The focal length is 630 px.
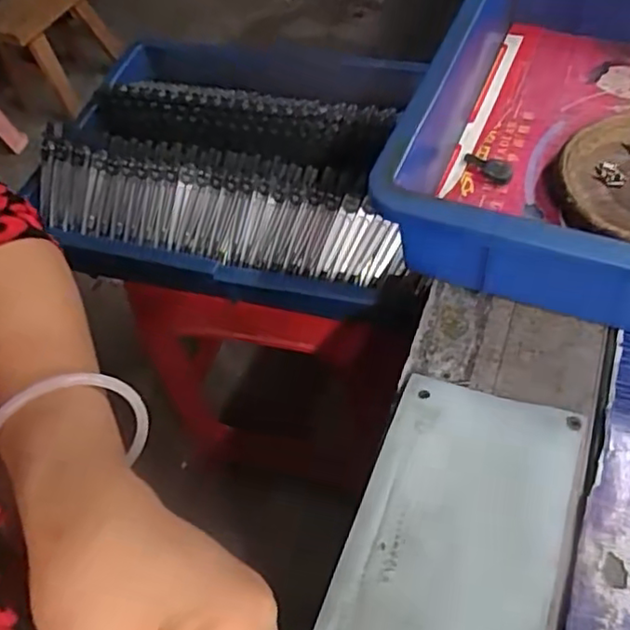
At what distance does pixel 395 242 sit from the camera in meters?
0.513

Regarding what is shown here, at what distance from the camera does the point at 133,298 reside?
0.648 m

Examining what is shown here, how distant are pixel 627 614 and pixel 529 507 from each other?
0.195ft

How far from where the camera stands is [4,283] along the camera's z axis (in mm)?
316

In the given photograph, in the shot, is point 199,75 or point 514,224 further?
point 199,75

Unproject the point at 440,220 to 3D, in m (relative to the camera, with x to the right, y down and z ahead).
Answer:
(0.064, -0.046, 0.302)

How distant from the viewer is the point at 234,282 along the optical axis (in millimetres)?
526

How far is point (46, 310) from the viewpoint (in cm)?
31.3

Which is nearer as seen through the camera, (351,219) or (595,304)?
(595,304)

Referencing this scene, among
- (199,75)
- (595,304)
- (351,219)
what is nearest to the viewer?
(595,304)

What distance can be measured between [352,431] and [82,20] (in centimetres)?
110.5

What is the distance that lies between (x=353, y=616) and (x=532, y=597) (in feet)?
0.262

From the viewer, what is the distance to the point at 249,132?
0.637 metres

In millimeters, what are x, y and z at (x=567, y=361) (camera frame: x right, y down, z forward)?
(142, 26, 336)

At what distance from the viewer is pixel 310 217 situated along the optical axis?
534 mm

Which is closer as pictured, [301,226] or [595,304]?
[595,304]

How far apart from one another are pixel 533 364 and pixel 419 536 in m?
0.116

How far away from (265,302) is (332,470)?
346mm

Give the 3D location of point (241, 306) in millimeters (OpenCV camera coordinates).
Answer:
(-63, -8, 601)

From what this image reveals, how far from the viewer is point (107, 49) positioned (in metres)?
1.477

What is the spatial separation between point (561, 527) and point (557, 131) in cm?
26.7

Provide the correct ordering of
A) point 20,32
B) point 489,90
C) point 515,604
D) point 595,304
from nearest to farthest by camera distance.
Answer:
point 515,604
point 595,304
point 489,90
point 20,32

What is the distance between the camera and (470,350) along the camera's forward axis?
0.347 m
